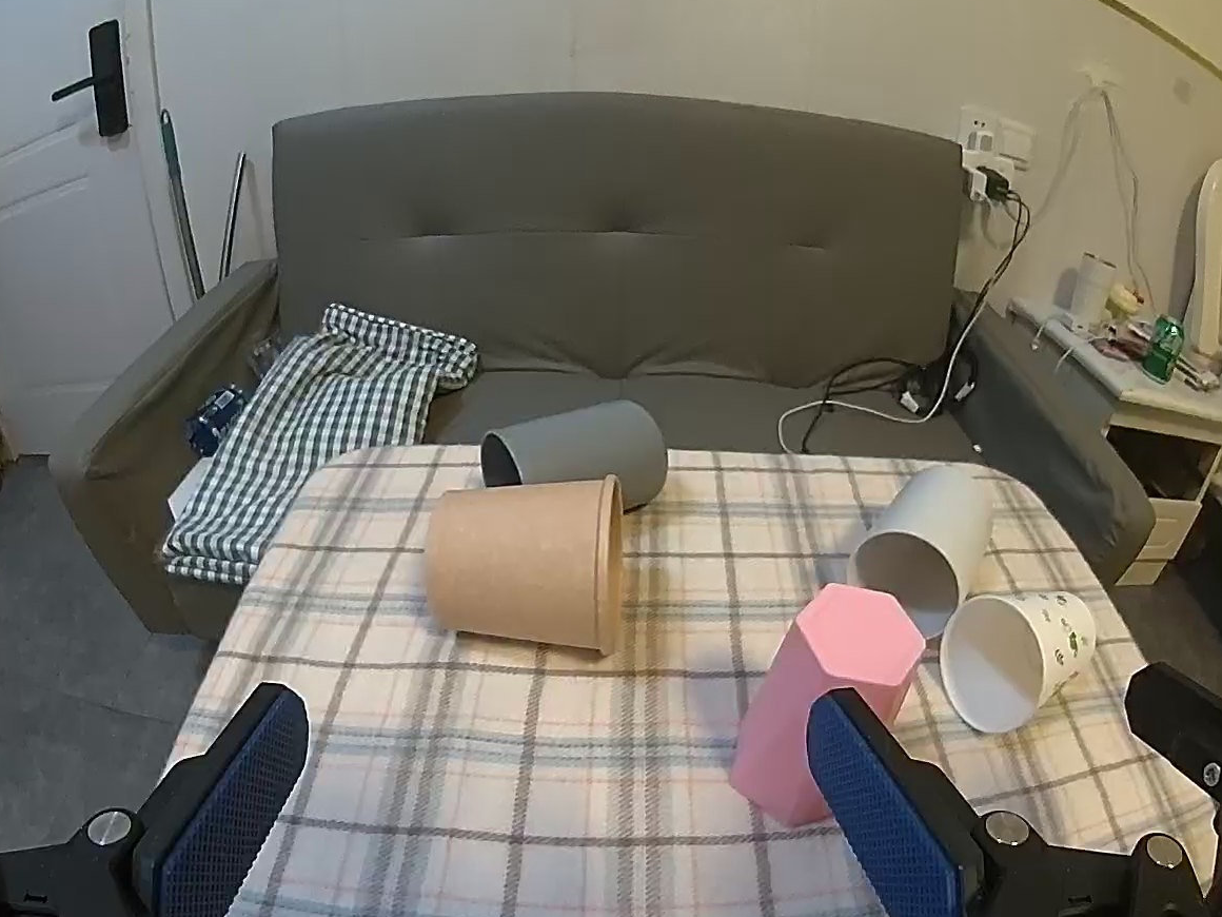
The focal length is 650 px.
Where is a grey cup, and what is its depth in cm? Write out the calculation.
Pixel: (580, 449)
Edge pixels: (488, 432), (667, 461)
Size in pixels = sqrt((667 - 488)**2 + (461 - 432)**2) = 181 px
True size ~ 11.2 cm
Distance = focal length * true size / size in pixels = 650 * 11.2 / 181 = 40.2 cm
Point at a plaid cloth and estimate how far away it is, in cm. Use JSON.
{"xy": [538, 844], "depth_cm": 24.8}
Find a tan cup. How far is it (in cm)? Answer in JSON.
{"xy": [528, 565], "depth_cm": 29.2}
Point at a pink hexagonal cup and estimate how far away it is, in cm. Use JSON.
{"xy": [834, 646], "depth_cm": 21.3}
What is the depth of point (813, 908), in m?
0.22
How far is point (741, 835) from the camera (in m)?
0.25
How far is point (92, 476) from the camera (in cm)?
64.2
